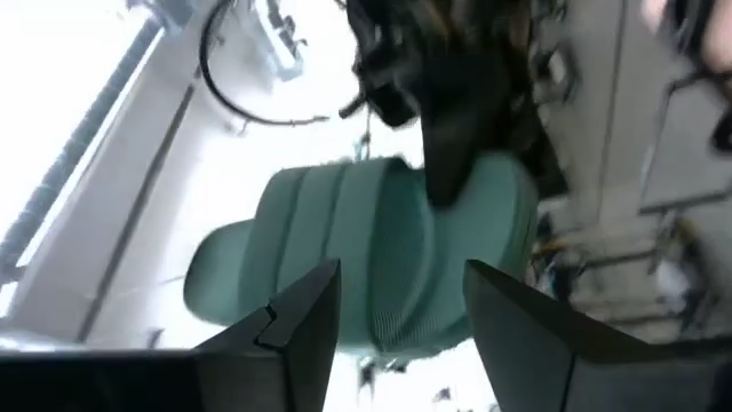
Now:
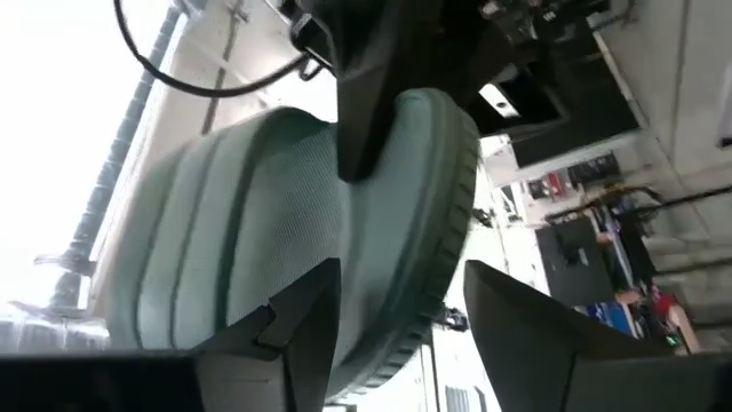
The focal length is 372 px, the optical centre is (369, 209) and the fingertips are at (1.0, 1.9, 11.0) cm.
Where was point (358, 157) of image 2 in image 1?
[449, 189]
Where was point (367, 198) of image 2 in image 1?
[449, 224]
